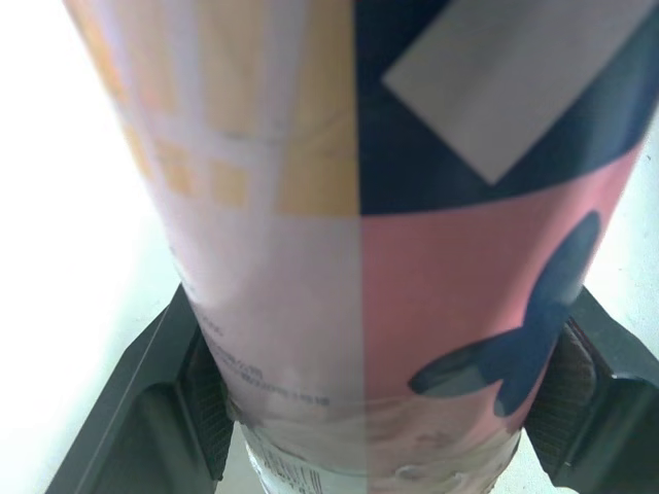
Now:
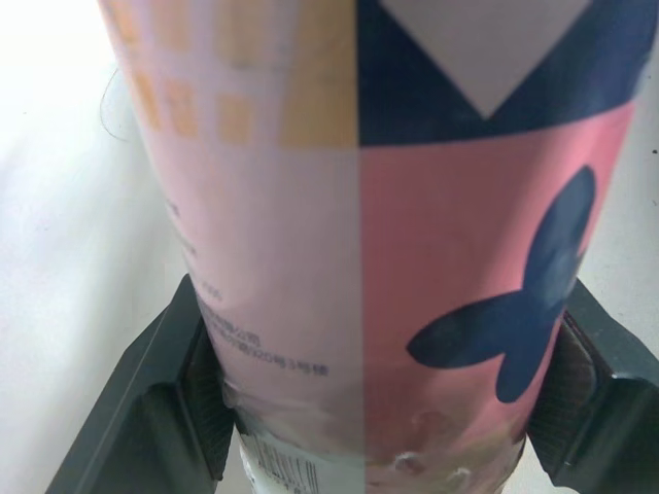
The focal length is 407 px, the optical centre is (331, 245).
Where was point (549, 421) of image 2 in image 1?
on the gripper
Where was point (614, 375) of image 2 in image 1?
on the gripper
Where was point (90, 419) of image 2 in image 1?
on the gripper
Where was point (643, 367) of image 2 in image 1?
on the gripper
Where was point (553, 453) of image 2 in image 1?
on the gripper
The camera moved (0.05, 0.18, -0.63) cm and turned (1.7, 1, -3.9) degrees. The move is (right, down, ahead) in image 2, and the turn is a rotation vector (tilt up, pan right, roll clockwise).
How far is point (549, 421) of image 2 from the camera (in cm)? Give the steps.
Match in image 1: it moves with the camera, so can't triangulate
Depth ≈ 6.5 cm
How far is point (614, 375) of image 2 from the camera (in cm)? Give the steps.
Match in image 1: it moves with the camera, so can't triangulate
Depth ≈ 5.5 cm
